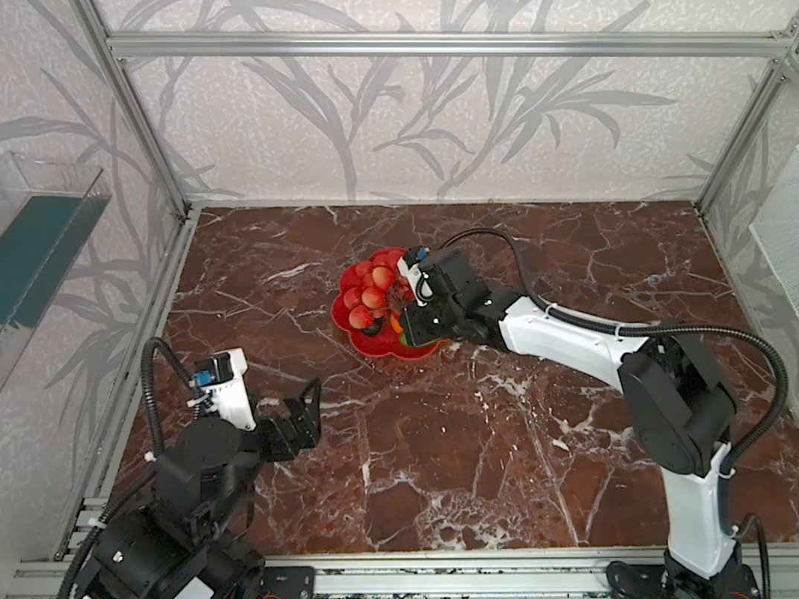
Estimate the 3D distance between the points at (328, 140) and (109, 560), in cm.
84.1
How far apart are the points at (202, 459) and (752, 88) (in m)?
1.125
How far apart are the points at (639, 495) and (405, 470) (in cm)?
36.3
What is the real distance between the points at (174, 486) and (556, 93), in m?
0.920
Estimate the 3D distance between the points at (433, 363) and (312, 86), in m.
0.568
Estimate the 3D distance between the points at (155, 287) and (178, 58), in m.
0.467
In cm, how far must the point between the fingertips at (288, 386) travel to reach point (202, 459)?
22.4
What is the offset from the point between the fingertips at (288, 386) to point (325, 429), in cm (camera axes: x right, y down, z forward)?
1.6, 12.0, 19.6
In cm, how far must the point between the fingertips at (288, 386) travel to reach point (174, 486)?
23.2
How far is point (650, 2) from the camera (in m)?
0.935
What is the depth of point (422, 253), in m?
0.849
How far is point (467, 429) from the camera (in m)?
0.913
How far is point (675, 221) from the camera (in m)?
1.217
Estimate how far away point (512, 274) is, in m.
1.119
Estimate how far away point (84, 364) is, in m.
0.936
